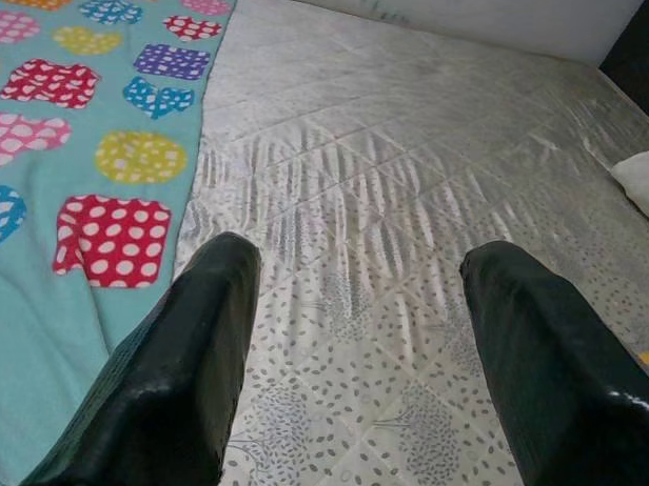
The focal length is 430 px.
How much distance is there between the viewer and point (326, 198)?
0.698m

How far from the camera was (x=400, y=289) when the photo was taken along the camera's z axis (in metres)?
0.598

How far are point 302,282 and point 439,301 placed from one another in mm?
197

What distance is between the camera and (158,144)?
69.5cm

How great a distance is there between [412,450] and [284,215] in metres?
0.368

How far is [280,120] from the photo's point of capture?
827 millimetres

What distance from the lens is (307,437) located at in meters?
0.437

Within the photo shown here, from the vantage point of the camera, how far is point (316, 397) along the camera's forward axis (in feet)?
1.536

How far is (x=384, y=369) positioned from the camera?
507 millimetres

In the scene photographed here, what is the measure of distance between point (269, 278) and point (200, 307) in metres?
0.503

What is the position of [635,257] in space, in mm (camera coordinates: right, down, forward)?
(581, 26, 780)

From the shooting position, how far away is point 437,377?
1.692 feet

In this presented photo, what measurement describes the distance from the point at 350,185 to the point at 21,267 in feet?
1.580

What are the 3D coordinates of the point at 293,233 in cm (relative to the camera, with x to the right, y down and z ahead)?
(-4.5, -1.5, 63.1)

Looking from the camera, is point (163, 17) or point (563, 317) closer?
point (563, 317)

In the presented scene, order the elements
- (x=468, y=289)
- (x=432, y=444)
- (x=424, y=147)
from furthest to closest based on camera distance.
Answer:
1. (x=424, y=147)
2. (x=432, y=444)
3. (x=468, y=289)

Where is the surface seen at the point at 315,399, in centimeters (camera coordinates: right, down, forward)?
(-0.9, 17.2, 46.6)

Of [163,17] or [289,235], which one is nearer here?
[289,235]

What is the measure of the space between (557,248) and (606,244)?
126mm

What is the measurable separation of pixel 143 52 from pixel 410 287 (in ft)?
2.428

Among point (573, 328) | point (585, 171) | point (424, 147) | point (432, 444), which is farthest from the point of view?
point (585, 171)

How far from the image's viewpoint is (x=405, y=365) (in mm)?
516

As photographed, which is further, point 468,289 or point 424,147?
point 424,147
